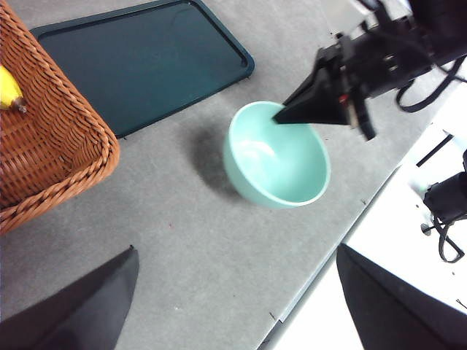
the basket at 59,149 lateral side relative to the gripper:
Left.
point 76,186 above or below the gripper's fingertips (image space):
Above.
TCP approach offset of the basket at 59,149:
205mm.
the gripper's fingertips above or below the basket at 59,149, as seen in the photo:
Below.
